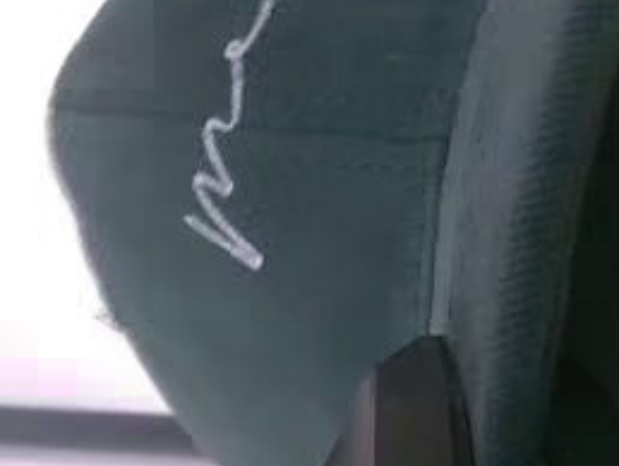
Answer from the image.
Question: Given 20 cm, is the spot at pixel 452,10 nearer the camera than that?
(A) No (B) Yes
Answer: B

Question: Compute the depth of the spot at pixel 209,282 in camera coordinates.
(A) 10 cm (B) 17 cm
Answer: B

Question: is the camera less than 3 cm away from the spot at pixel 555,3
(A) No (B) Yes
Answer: A

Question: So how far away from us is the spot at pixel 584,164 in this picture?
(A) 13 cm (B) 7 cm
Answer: B

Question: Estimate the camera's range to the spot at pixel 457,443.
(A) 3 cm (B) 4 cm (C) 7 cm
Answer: C

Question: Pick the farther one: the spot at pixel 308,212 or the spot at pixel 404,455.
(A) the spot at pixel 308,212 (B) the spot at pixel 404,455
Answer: A

